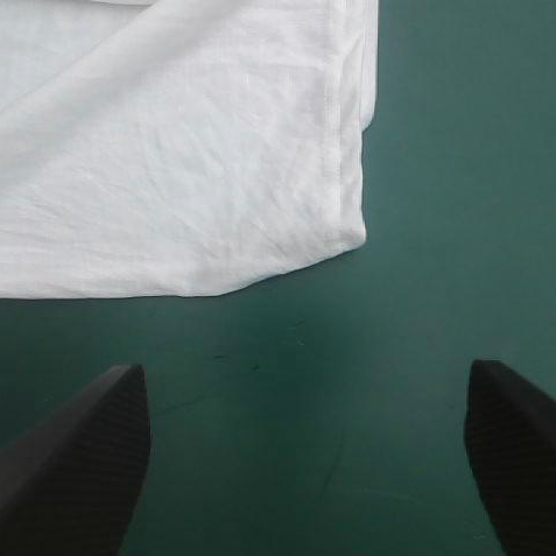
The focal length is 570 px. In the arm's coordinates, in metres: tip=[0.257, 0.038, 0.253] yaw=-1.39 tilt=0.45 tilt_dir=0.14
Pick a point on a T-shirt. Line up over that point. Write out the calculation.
T-shirt: pixel (157, 153)
Spot straight below the gripper: (287, 345)
Offset right in the picture ~ -0.069 m
Offset up in the picture ~ 0.098 m
Picture right, in the arm's axes = (cos(yaw), sin(yaw)) = (cos(-1.39), sin(-1.39)) = (0.180, -0.984)
Picture up, in the arm's axes = (-sin(yaw), cos(yaw)) = (0.984, 0.180)
Move = offset right * picture right + offset up * picture up = -0.069 * (0.180, -0.984) + 0.098 * (0.984, 0.180) = (0.084, 0.086) m
New position = tip + move = (0.257, 0.038) + (0.084, 0.086) = (0.341, 0.124) m
Distance to move = sqrt(0.084**2 + 0.086**2) = 0.120 m
Lined up to begin with (within 0.02 m)? 0.120 >= 0.02, so no
